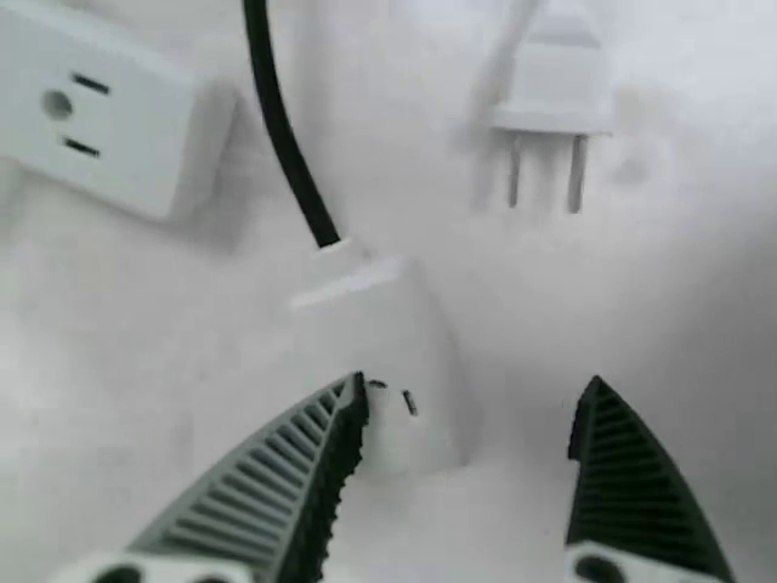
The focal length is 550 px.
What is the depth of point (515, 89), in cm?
10.6
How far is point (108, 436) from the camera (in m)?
0.14
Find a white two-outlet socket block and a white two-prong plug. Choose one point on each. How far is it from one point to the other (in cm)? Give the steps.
White two-outlet socket block: at (106, 115), depth ≈ 9.1 cm
White two-prong plug: at (560, 94), depth ≈ 10.7 cm
Gap in the image plane ≈ 8.0 cm
Depth gap = 10.7 − 9.1 = 1.6 cm
Total distance = √(gap in the image plane² + depth gap²) = √(8.0² + 1.6²) = 8.2 cm
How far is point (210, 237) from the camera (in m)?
0.12
